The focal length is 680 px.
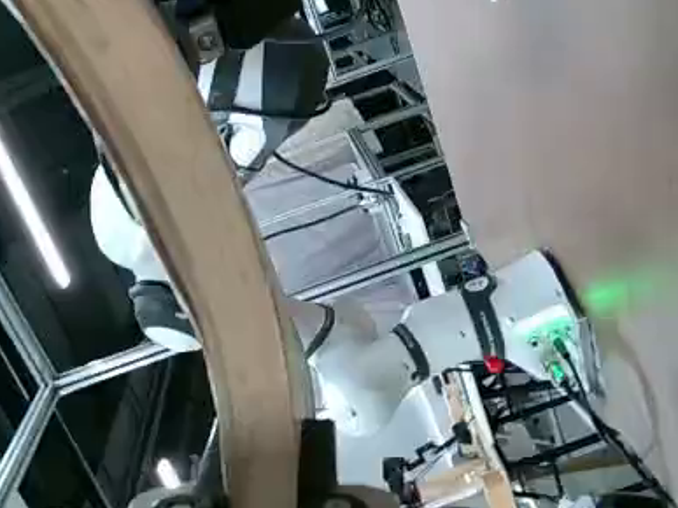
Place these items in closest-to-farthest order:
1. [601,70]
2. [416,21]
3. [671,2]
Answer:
[671,2], [601,70], [416,21]

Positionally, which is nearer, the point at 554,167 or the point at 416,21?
the point at 554,167

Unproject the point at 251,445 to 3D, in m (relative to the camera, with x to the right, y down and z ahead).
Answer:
(-0.016, 0.034, 0.123)

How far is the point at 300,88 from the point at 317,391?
553 millimetres

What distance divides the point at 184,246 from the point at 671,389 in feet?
2.473

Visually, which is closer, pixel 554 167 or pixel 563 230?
pixel 554 167

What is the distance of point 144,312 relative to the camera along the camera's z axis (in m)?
0.846

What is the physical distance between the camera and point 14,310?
1.649 meters

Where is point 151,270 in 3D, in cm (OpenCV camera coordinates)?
(-23.2, 2.0, 83.5)

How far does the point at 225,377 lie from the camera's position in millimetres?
120

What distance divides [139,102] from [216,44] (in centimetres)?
27.3

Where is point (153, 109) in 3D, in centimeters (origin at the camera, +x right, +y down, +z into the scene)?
(-3.0, -2.3, 10.6)

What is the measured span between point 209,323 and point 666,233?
23.49 inches

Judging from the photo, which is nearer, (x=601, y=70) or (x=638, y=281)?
(x=601, y=70)

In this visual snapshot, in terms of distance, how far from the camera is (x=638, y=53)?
0.551m

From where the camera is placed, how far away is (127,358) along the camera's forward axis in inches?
64.17

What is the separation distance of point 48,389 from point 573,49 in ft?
4.792

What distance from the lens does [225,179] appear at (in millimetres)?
112

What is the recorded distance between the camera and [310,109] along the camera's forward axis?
53.9cm

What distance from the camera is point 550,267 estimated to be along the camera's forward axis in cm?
98.8

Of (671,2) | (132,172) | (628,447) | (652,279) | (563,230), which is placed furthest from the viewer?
(628,447)

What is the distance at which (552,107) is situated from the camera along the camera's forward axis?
30.83 inches

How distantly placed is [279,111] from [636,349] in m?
0.527
